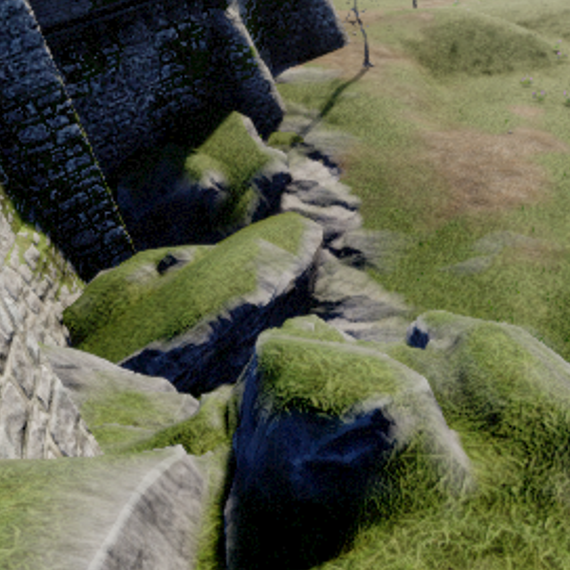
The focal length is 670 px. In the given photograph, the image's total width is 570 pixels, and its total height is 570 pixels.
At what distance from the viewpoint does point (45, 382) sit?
6.51 metres

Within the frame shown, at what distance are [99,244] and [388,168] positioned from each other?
36.9ft

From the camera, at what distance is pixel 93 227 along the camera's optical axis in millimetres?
23248

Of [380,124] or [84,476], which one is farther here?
[380,124]

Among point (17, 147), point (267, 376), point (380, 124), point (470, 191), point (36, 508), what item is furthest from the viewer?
point (380, 124)

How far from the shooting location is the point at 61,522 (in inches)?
150

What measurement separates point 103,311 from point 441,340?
14279 mm

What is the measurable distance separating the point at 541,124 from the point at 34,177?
2017 centimetres

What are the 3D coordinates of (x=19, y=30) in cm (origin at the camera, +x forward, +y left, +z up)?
(1983, 713, 705)

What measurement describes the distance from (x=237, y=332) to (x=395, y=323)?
15.4 ft

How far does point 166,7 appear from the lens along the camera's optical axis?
27.4 meters

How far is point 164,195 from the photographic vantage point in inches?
1048

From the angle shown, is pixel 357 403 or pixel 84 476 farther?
pixel 84 476

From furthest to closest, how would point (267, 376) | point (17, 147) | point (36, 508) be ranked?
point (17, 147), point (267, 376), point (36, 508)

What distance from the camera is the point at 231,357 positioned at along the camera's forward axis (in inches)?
740

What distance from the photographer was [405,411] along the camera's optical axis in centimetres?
422

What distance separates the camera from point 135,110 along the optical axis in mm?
28344

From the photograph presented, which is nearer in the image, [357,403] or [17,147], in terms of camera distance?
[357,403]

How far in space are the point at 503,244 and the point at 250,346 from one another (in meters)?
8.70

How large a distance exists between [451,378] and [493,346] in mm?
476

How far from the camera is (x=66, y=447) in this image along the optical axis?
6537mm

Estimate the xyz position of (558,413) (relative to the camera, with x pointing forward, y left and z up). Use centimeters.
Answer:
(453, -195, -92)

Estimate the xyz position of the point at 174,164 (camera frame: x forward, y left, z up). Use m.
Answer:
(26.86, 4.05, 4.68)
